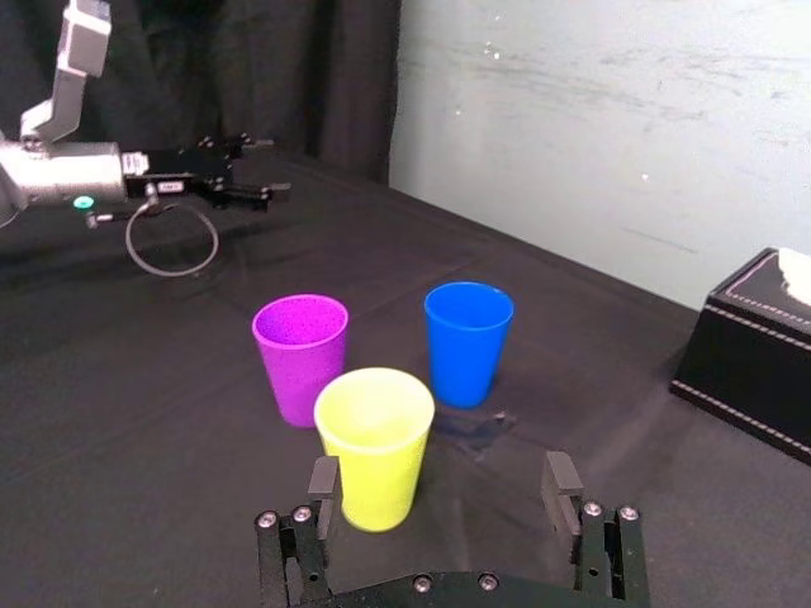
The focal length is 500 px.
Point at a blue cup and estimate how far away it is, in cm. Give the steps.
Location: (469, 316)
Endpoints: (469, 283), (469, 407)
Span in the image = 407 - 283 = 124 px
Real span: about 9.7 cm
Distance from the camera = focal length * real span / span in the image = 500 * 9.7 / 124 = 39.1 cm
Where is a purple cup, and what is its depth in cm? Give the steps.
Location: (299, 329)
Endpoints: (300, 294), (300, 426)
Span in the image = 426 - 294 = 132 px
Real span: about 9.6 cm
Distance from the camera = focal length * real span / span in the image = 500 * 9.6 / 132 = 36.4 cm
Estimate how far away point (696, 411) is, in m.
0.39
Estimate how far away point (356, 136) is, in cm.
102.3
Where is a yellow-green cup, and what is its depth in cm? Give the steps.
Location: (373, 411)
Endpoints: (347, 519), (384, 368)
Span in the image = sqrt((384 - 347)^2 + (519 - 368)^2) = 155 px
Real span: about 9.4 cm
Distance from the camera = focal length * real span / span in the image = 500 * 9.4 / 155 = 30.3 cm
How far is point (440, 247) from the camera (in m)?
0.63
